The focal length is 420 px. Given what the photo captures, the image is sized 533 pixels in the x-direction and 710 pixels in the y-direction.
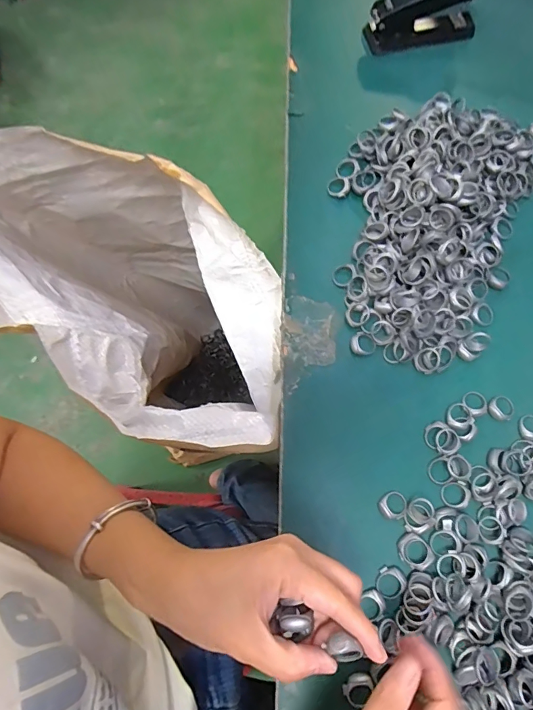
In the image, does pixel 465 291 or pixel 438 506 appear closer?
pixel 438 506

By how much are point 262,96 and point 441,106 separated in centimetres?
118.9

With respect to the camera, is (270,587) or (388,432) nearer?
(270,587)

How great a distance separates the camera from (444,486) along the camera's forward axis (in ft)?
1.073

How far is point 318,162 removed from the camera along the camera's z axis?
18.29 inches

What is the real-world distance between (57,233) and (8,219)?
73 millimetres

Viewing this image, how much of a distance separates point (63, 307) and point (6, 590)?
1.088ft

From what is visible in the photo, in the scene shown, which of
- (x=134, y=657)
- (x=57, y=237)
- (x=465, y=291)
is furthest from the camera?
(x=57, y=237)

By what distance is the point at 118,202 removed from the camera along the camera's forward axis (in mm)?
601

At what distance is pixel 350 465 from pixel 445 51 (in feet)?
1.647

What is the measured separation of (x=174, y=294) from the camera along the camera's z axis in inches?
37.12

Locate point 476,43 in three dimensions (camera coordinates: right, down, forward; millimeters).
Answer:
(253, -362, 515)

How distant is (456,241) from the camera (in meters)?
0.380

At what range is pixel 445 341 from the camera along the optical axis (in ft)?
1.198

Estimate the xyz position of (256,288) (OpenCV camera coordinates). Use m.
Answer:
(-0.006, -0.067, 0.479)

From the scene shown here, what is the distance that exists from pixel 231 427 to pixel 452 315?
224 mm

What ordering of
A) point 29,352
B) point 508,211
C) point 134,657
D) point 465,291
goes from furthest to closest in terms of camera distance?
point 29,352 → point 508,211 → point 465,291 → point 134,657

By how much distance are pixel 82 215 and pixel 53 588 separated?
495mm

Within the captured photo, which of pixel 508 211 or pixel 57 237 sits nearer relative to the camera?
pixel 508 211

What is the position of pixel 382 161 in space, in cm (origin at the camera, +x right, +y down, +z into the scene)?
(12.2, -19.2, 44.3)

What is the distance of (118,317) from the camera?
0.546 metres

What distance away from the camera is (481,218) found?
1.285 feet

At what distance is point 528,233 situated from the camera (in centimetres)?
41.5
